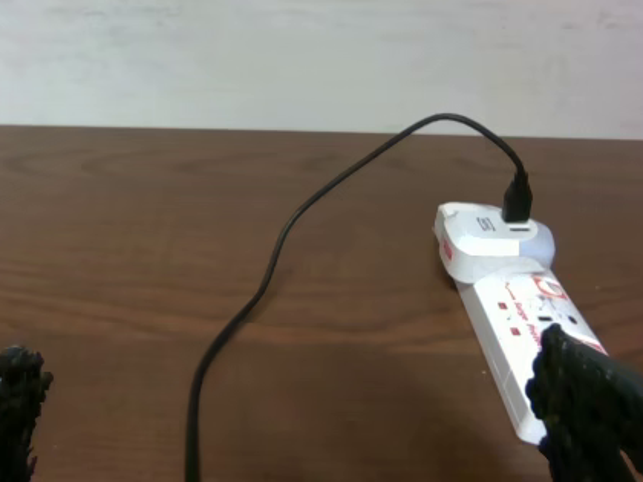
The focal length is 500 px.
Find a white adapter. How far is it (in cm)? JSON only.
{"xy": [496, 253], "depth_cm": 32.5}
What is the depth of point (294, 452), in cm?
25.7
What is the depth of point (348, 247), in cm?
41.4
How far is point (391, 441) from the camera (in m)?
0.262
